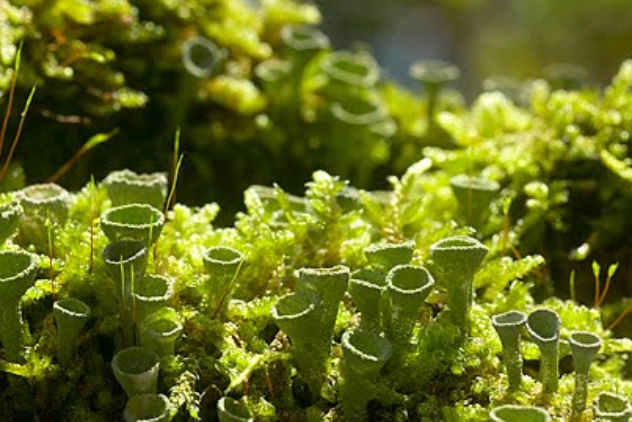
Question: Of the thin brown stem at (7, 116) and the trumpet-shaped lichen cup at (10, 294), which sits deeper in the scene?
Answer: thin brown stem

